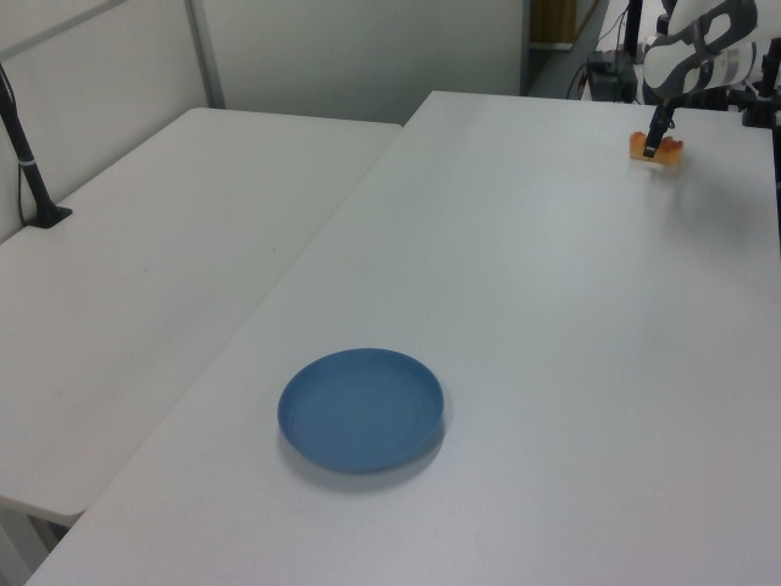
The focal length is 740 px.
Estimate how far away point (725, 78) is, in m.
1.240
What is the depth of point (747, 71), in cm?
124.0
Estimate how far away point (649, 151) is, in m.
1.491
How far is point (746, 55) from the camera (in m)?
1.223
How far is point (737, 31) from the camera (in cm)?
107.2
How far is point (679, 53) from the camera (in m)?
1.184
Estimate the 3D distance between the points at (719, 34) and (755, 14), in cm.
6.1
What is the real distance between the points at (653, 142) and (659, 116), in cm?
5.0
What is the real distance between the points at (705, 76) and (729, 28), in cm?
14.6
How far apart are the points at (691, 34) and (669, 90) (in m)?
0.105
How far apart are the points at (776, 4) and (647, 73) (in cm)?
25.3
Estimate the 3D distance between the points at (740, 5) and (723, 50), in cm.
7.3
